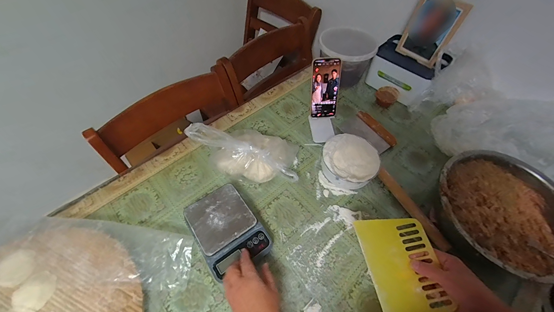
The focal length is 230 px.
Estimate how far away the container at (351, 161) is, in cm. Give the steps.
Edges: (321, 163), (380, 163)
Actual size across the view ≈ 15.3 cm
Size in the image = 380 - 321 = 59 px
Distance from the camera = focal length · actual size / size in the image = 230 · 15.3 / 59 = 59.6 cm
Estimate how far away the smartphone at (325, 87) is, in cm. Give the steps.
Edges: (327, 57), (324, 117)
Actual size across the view ≈ 16.3 cm
Size in the image = √((327 - 324)² + (117 - 57)²) = 60 px
Distance from the camera = focal length · actual size / size in the image = 230 · 16.3 / 60 = 62.5 cm
